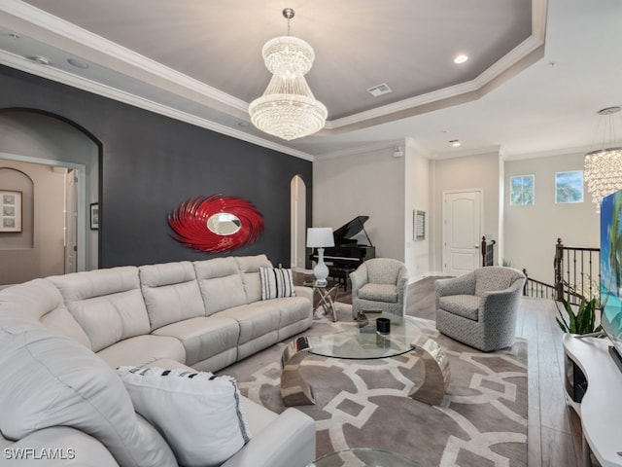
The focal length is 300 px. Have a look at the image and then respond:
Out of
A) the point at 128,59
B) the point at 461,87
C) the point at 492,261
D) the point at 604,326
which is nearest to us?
the point at 604,326

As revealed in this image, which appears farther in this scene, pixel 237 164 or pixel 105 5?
pixel 237 164

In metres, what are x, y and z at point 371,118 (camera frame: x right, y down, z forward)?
(1.08, -2.04, 5.29)

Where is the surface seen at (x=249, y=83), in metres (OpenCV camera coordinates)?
(-0.86, -2.10, 4.17)

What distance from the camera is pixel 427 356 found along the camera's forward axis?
2232 millimetres

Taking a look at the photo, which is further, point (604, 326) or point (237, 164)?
point (237, 164)

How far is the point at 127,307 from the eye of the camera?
98.8 inches

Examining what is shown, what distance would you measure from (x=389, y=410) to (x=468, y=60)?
13.1ft

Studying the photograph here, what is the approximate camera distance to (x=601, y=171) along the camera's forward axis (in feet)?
16.5

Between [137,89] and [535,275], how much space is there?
9001 mm

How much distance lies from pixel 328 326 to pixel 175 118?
388 cm

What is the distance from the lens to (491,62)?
12.3 ft

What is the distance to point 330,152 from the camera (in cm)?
710

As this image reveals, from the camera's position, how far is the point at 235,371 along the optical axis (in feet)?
8.96

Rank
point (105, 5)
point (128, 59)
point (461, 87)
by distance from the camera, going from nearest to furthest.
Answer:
point (105, 5), point (128, 59), point (461, 87)

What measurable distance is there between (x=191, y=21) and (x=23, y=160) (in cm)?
318

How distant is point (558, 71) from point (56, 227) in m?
8.18

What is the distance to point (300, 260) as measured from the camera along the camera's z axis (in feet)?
26.0

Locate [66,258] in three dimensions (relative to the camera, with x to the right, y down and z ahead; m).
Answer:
(-4.03, 0.41, 4.92)

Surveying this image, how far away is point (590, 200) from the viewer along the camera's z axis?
665 centimetres

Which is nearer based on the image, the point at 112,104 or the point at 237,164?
the point at 112,104

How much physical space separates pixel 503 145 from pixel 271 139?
509 centimetres

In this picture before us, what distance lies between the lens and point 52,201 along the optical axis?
567 centimetres
